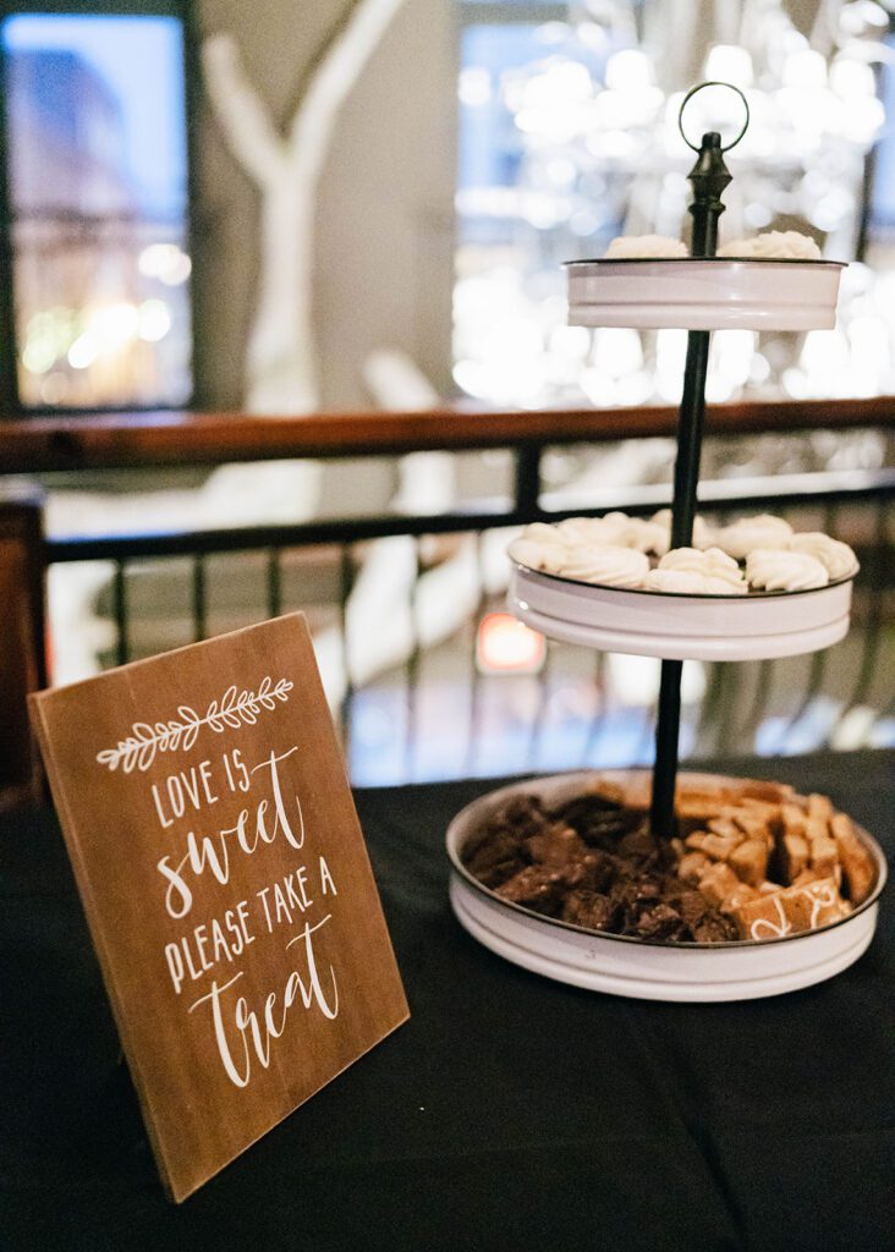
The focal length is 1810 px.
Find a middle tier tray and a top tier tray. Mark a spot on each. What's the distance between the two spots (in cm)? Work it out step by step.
Middle tier tray: at (682, 620), depth ≈ 126.4 cm
Top tier tray: at (703, 295), depth ≈ 125.8 cm
Offset in the image plane ≈ 22.6 cm
Depth offset = 126.4 - 125.8 = 0.6 cm
Straight-line distance = √(offset in the image plane² + depth offset²) = √(22.6² + 0.6²) = 22.6 cm
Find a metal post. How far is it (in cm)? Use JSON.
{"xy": [687, 460], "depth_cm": 138.9}
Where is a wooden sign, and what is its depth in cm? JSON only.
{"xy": [221, 884], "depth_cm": 115.3}
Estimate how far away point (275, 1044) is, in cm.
115.5
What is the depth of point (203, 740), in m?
1.162
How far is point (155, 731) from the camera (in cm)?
113.1
